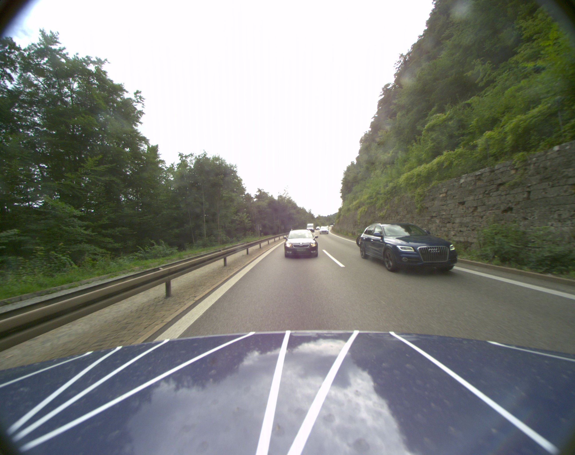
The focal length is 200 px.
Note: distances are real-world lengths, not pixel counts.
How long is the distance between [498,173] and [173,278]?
1208cm

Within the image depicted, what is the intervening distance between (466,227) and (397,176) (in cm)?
1040

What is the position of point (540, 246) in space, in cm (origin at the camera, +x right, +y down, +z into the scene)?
(703, 46, 563)

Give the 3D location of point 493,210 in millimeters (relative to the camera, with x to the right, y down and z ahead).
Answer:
(8019, -770, 7891)

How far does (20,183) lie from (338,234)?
38.0 m

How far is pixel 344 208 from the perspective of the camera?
45.4 meters

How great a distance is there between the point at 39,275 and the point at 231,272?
9.64m

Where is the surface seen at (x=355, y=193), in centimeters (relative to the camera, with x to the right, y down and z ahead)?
(1399, -765, 4238)

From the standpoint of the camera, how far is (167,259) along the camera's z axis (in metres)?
15.5

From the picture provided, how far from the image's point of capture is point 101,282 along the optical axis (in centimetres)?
990

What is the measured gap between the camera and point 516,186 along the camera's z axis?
7225 mm

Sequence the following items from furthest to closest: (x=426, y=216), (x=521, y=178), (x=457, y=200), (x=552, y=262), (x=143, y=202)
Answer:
(x=143, y=202) → (x=426, y=216) → (x=457, y=200) → (x=521, y=178) → (x=552, y=262)

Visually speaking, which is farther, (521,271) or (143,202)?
(143,202)

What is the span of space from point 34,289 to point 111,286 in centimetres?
238

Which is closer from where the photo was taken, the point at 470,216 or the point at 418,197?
the point at 470,216

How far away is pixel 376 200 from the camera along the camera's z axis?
72.3ft

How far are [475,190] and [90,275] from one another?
18.8 meters

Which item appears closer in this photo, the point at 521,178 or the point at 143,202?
the point at 521,178

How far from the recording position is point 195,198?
27.4 m

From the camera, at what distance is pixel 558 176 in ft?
19.9

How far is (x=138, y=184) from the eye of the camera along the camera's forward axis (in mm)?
23923

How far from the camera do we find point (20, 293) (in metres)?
7.40

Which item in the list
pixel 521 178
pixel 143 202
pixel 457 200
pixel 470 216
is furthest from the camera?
pixel 143 202
